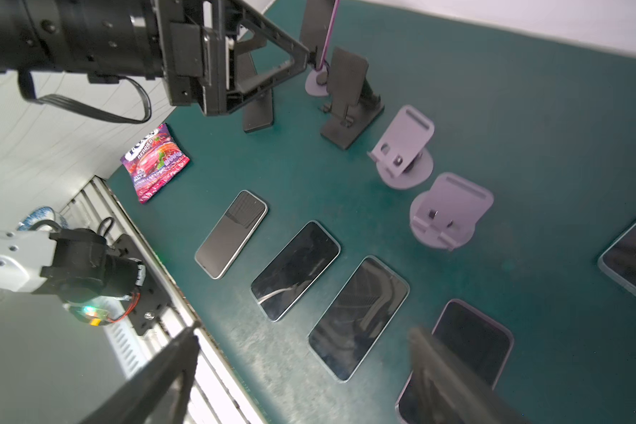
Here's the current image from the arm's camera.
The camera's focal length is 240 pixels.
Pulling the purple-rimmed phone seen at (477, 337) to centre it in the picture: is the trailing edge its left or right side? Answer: right
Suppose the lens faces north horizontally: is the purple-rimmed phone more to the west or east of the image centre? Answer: east
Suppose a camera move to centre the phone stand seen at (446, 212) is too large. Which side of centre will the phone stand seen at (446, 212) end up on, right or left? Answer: left
